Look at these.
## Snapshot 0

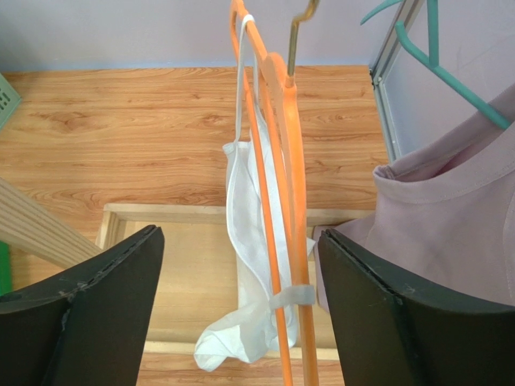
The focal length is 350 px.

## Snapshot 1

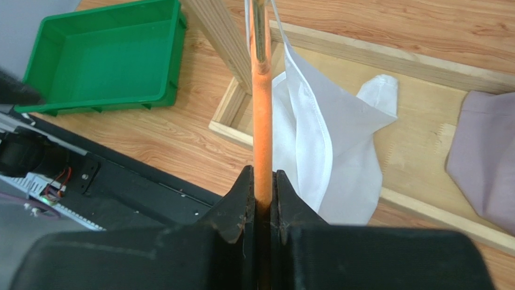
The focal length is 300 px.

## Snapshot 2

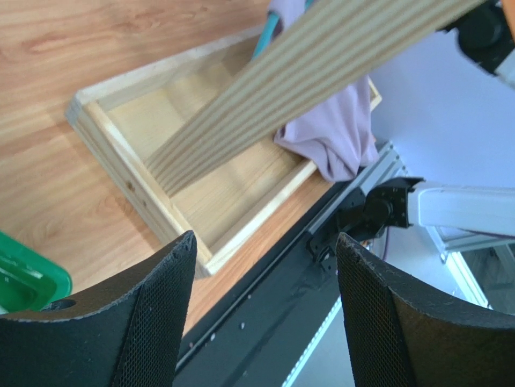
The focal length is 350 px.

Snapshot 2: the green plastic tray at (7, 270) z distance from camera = 30.2 cm
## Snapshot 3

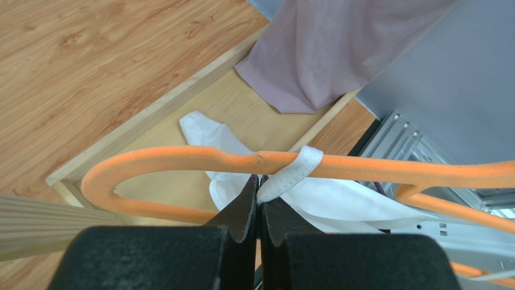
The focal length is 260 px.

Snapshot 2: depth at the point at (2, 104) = 35.6 cm
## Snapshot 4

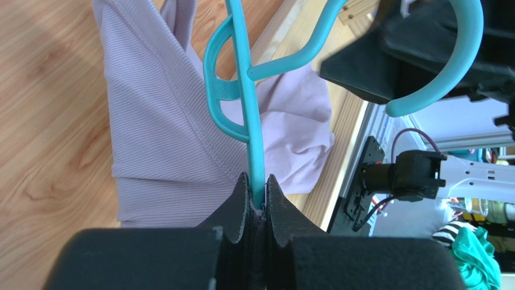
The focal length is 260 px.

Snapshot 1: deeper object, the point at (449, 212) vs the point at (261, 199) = the point at (449, 212)
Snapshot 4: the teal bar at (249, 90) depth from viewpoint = 12.3 cm
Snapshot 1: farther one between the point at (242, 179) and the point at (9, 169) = the point at (9, 169)
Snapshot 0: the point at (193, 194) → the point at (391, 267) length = 58.8 cm
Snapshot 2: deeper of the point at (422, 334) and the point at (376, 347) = the point at (376, 347)
